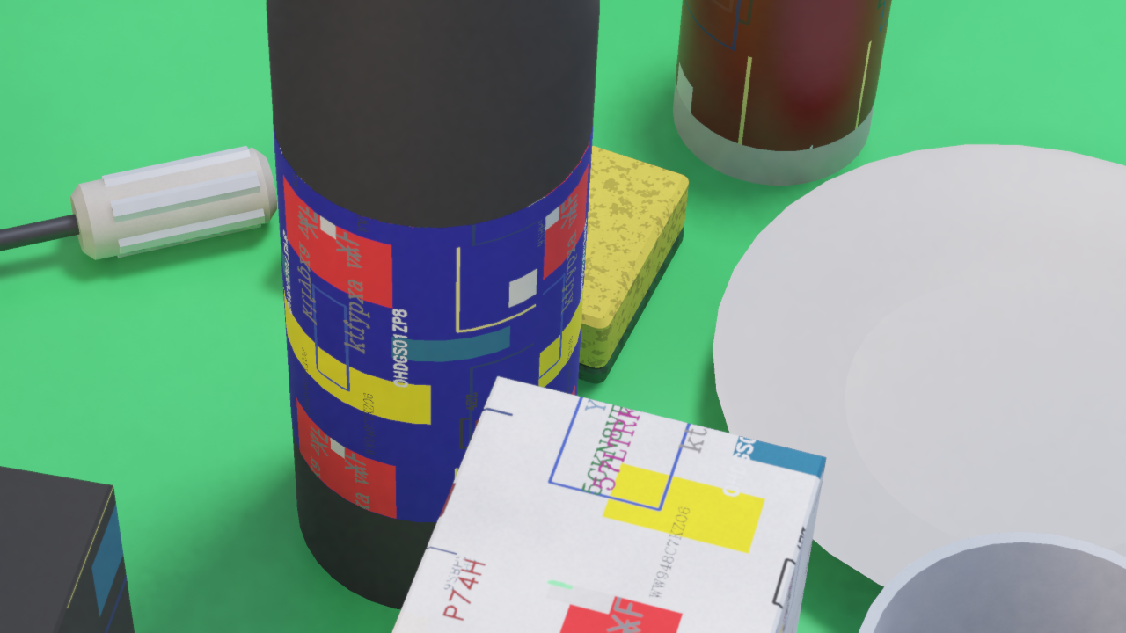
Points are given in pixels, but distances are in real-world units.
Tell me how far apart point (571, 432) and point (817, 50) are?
0.299 m

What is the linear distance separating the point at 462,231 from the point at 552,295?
4.4 centimetres

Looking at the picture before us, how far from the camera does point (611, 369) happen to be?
0.787m

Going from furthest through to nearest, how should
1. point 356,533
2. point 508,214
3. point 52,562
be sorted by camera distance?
1. point 356,533
2. point 508,214
3. point 52,562

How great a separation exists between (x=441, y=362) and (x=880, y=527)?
153 mm

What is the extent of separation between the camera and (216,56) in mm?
870

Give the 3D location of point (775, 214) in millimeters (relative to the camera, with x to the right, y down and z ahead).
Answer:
(66, -31, 831)

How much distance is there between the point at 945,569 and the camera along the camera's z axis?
2.029 ft

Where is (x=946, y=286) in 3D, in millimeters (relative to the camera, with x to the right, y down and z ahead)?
(115, -9, 808)

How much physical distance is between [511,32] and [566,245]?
7.6 centimetres

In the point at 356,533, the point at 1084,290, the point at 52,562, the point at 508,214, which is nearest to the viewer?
the point at 52,562

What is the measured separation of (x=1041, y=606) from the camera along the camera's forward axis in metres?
0.632

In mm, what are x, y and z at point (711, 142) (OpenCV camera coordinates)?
(46, -54, 837)

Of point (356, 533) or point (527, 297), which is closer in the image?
point (527, 297)

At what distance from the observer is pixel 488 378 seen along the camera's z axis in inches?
25.93

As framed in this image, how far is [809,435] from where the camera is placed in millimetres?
760

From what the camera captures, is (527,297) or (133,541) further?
(133,541)

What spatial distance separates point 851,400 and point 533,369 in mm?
143

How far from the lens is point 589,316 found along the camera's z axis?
764mm

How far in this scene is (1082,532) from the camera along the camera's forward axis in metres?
0.748

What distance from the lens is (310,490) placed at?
2.346ft

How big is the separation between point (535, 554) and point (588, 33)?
14.7 centimetres
